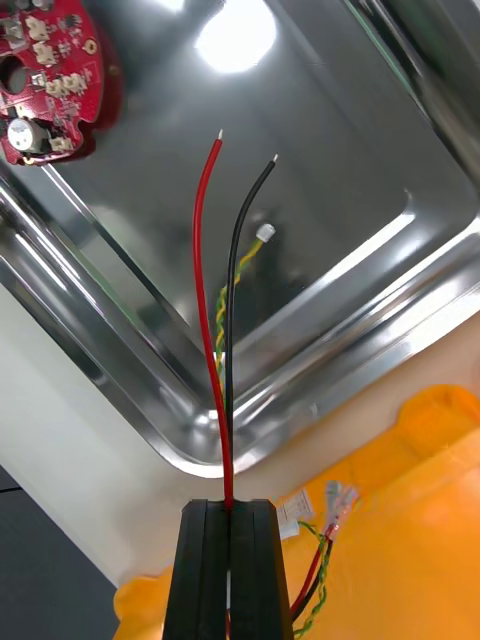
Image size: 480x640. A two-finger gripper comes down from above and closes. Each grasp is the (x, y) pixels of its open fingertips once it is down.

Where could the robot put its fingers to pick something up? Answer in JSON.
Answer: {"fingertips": [[210, 249], [259, 255]]}

